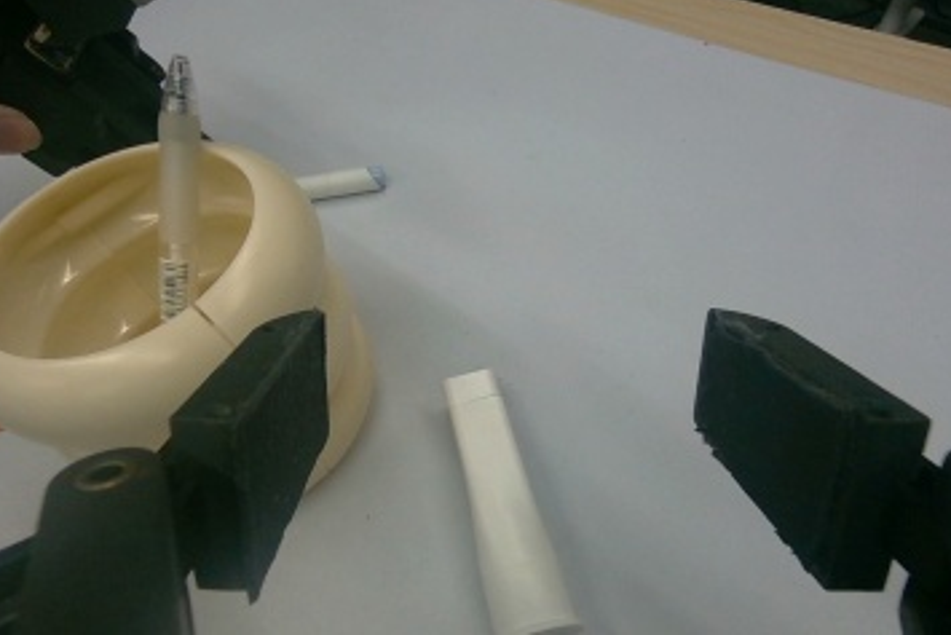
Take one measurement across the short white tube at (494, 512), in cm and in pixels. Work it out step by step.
Actual span ≈ 2.1 cm
Edges: (471, 520), (535, 498)
Span in pixels = √((535 − 471)² + (520 − 498)²) = 68 px
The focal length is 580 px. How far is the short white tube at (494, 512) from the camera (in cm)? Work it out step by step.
Depth = focal length × actual span / span in pixels = 580 × 2.1 / 68 = 17.9 cm
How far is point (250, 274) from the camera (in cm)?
14.6
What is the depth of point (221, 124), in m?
0.355
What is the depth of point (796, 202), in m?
0.265
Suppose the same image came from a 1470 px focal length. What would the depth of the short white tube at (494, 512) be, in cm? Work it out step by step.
Depth = focal length × actual span / span in pixels = 1470 × 2.1 / 68 = 45.4 cm
